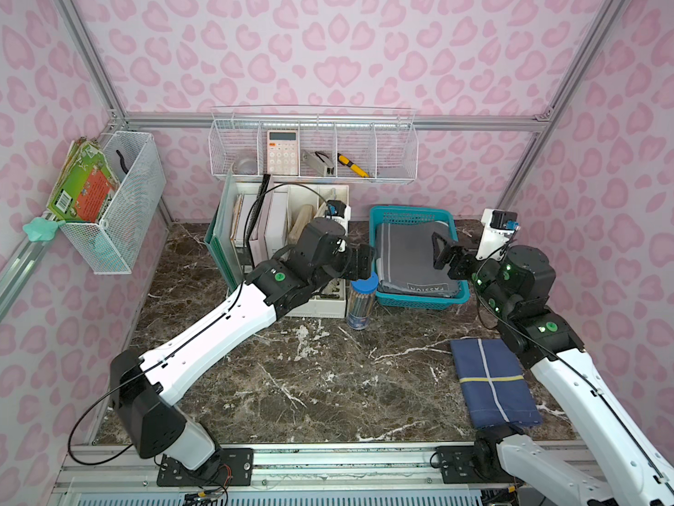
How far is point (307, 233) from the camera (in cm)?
52.8
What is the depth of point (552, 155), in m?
0.995
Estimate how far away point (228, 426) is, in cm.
80.6
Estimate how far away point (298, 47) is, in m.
0.849
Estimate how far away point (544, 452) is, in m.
0.583
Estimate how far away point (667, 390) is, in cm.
68.4
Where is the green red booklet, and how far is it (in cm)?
(87, 179), 74.6 cm
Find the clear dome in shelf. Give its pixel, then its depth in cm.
(248, 166), 99.9 cm
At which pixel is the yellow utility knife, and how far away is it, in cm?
(353, 166), 99.8 cm
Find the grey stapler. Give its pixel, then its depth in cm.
(317, 160), 101.1 cm
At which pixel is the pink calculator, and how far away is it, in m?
(282, 144), 0.964 m
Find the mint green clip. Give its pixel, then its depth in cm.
(36, 230), 63.3 cm
